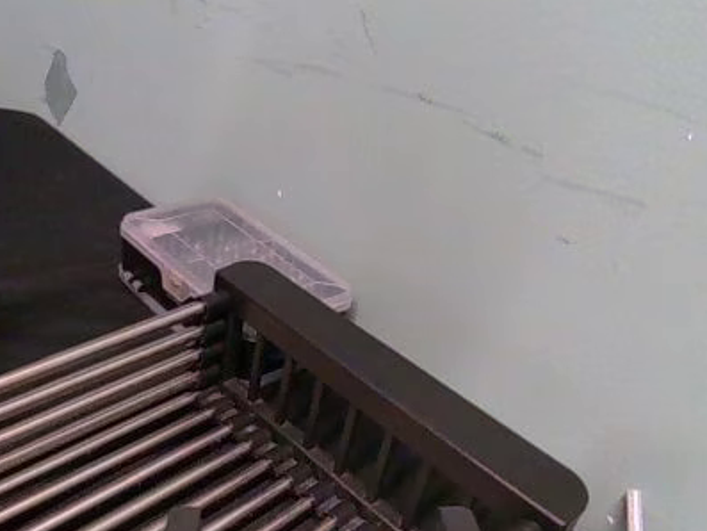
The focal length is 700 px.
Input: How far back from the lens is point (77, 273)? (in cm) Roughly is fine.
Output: Point (77, 273) sits about 51 centimetres away.
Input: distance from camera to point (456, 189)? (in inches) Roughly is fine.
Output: Depth: 15 inches.
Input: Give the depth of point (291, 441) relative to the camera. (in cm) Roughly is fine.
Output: The camera is 37 centimetres from point (291, 441).
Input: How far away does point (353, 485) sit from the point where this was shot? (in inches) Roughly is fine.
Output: Its depth is about 14 inches.
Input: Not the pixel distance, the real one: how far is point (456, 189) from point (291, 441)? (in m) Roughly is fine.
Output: 0.16 metres
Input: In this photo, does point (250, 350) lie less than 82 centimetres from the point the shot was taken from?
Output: Yes
